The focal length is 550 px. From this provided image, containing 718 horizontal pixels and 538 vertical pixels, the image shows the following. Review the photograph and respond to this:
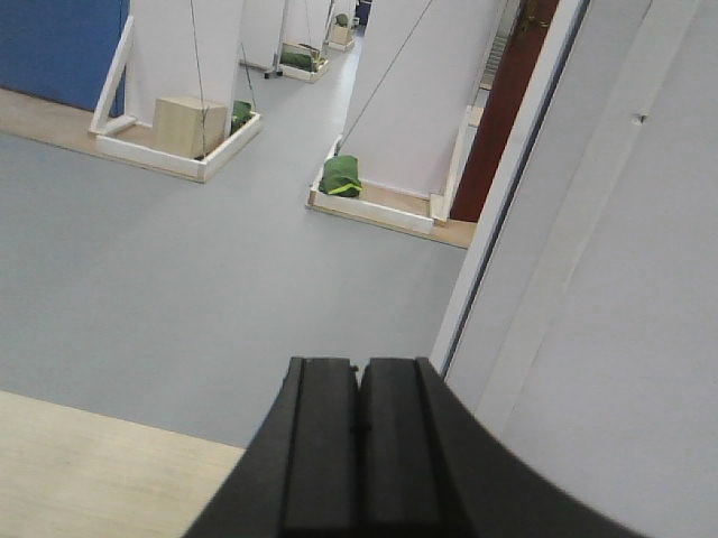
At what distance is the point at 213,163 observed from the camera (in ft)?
9.083

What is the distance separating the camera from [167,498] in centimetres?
112.6

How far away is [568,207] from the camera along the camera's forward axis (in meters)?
0.397

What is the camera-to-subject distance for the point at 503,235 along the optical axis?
411mm

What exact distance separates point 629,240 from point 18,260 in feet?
6.177

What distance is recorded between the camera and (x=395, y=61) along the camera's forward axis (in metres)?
2.738

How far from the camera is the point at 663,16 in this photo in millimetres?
338

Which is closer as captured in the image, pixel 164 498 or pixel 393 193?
pixel 164 498

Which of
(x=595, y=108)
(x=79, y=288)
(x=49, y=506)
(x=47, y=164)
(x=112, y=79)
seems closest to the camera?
(x=595, y=108)

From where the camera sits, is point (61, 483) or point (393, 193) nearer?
point (61, 483)

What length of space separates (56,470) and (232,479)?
1273 mm

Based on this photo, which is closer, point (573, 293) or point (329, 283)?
point (573, 293)

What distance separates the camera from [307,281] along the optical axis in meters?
2.051

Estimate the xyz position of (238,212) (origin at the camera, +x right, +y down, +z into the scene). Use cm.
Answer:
(-49.2, -16.9, 245.1)

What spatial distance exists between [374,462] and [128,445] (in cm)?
130.3

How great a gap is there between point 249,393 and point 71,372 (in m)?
0.446

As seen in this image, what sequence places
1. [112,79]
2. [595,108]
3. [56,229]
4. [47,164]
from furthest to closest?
[112,79] → [47,164] → [56,229] → [595,108]

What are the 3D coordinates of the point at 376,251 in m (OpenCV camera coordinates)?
(0.113, 0.004, 2.389)

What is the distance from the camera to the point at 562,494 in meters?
0.073

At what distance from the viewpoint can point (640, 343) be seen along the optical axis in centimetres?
43.1

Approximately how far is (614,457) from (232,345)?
51.82 inches

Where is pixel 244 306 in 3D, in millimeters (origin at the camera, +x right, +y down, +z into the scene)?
(-349, 184, 1832)

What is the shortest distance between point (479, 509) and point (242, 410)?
4.723ft
